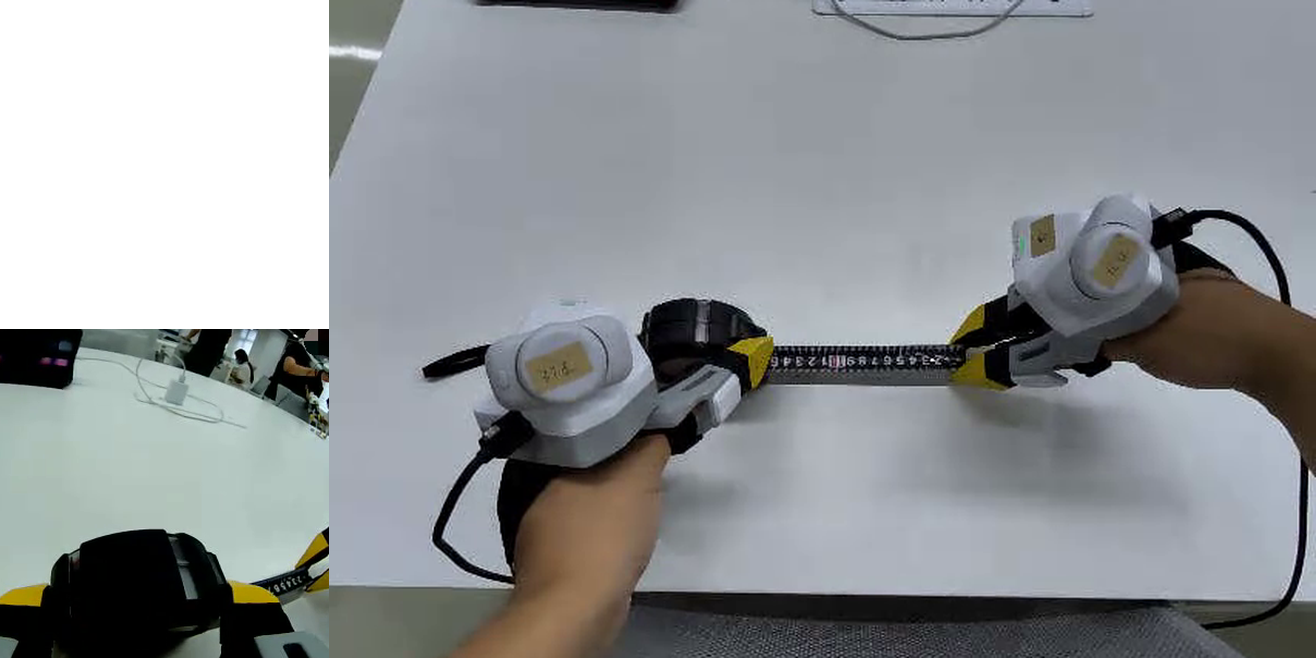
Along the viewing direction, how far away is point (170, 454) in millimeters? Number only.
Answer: 326
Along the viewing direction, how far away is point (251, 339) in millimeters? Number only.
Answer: 5109
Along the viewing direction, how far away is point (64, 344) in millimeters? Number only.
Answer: 368
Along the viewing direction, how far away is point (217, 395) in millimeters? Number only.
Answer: 806
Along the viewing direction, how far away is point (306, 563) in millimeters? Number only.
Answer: 217
